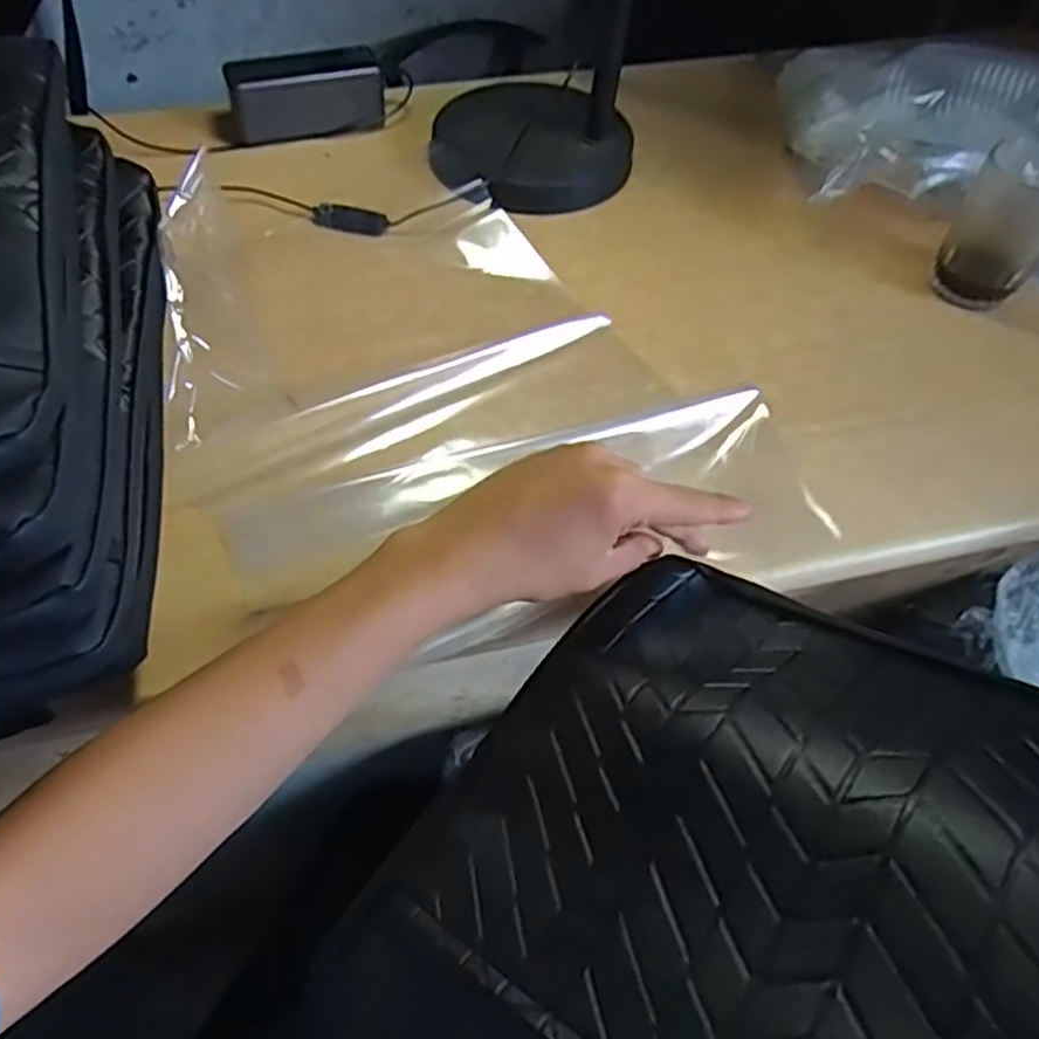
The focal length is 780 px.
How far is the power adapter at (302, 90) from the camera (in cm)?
66.3
